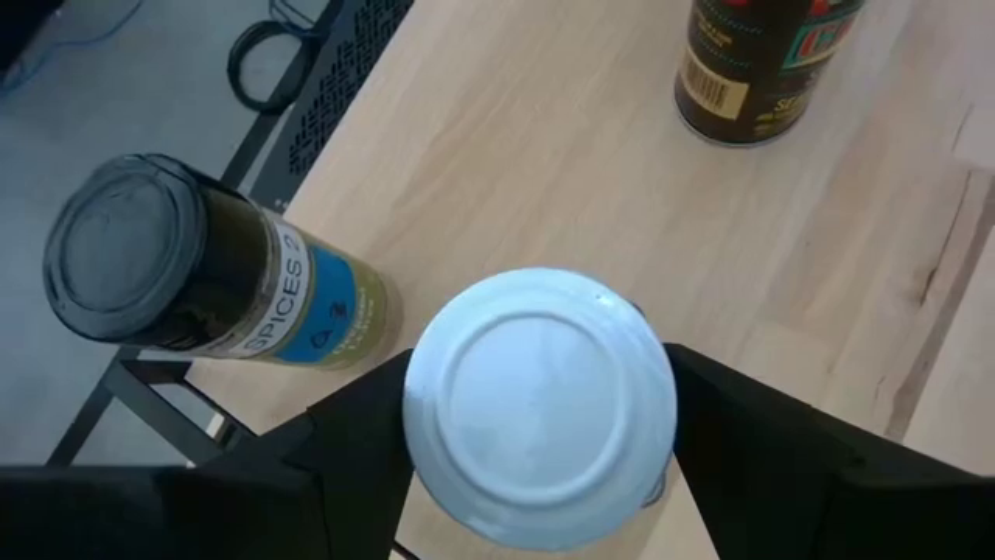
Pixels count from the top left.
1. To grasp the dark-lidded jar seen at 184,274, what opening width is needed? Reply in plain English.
The real-world width of the dark-lidded jar seen at 184,274 is close to 4.1 centimeters.
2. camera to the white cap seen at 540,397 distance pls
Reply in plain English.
The white cap seen at 540,397 lies at roughly 8.0 centimeters from the camera.
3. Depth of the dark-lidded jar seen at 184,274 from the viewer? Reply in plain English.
The camera is separated from the dark-lidded jar seen at 184,274 by 10.5 centimeters.
